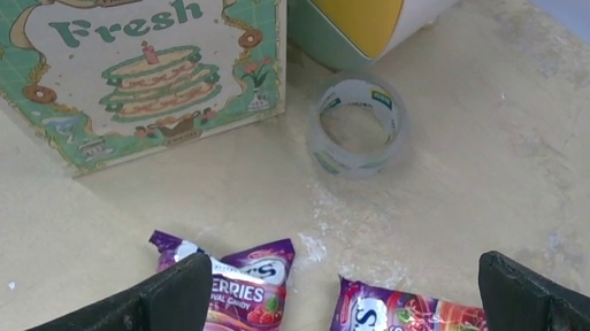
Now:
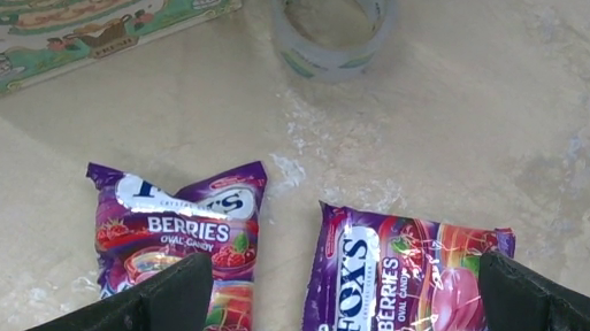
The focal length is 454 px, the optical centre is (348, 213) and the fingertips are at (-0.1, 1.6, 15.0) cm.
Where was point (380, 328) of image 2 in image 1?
out of view
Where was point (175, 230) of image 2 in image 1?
[219, 289]
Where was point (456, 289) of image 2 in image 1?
out of view
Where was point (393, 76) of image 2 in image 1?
[403, 176]
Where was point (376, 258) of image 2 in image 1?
[384, 325]
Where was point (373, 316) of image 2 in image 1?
out of view
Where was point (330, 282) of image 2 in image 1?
out of view
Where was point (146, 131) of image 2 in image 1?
[199, 208]
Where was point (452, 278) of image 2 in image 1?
out of view
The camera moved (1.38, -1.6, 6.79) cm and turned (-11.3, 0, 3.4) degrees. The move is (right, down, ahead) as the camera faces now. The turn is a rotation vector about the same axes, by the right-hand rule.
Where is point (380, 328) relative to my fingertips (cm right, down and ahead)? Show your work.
Match in image 1: out of view, so can't triangulate
Depth ≈ 31.9 cm
Right of the camera = (x - centre x) * depth / focal length = (380 - 348) * 31.9 / 454 = 2.2 cm
Down from the camera = (y - centre y) * depth / focal length = (328 - 213) * 31.9 / 454 = 8.1 cm
From the fingertips = (right, down, depth) - fingertips = (2.2, 8.1, 31.9) - (-0.1, 1.6, 15.0) = (2.3, 6.5, 16.9) cm
Would the fingertips close on that exact spot? no
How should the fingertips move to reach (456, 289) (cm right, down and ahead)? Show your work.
Match in image 1: out of view, so can't triangulate
Depth ≈ 31.9 cm
Right of the camera = (x - centre x) * depth / focal length = (456 - 348) * 31.9 / 454 = 7.6 cm
Down from the camera = (y - centre y) * depth / focal length = (289 - 213) * 31.9 / 454 = 5.3 cm
From the fingertips = (right, down, depth) - fingertips = (7.6, 5.3, 31.9) - (-0.1, 1.6, 15.0) = (7.7, 3.7, 16.9) cm
Would the fingertips close on that exact spot? no
